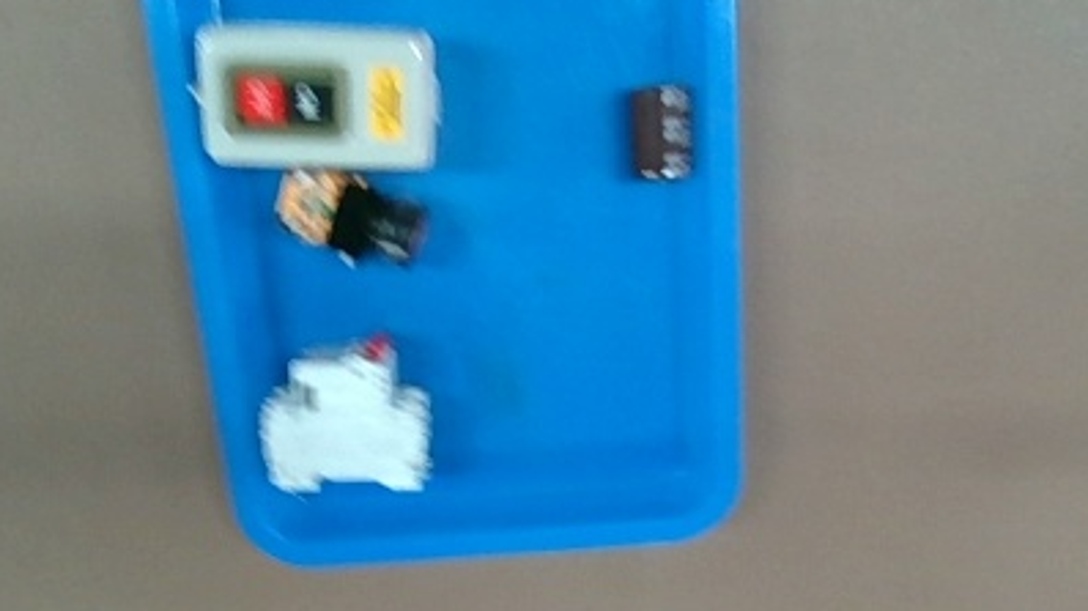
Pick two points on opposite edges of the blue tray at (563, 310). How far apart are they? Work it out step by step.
Actual size ≈ 26.3 cm
Edges: (182, 224), (737, 190)
Size in pixels = √((737 − 182)² + (224 − 190)²) = 556 px
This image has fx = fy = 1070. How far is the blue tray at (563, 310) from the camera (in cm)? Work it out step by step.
Depth = focal length × actual size / size in pixels = 1070 × 26.3 / 556 = 50.6 cm
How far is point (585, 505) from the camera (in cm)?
56.9
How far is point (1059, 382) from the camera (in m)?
0.57
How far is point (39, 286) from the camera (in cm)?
53.7
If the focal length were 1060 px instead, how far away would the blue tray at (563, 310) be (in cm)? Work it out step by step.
Depth = focal length × actual size / size in pixels = 1060 × 26.3 / 556 = 50.1 cm
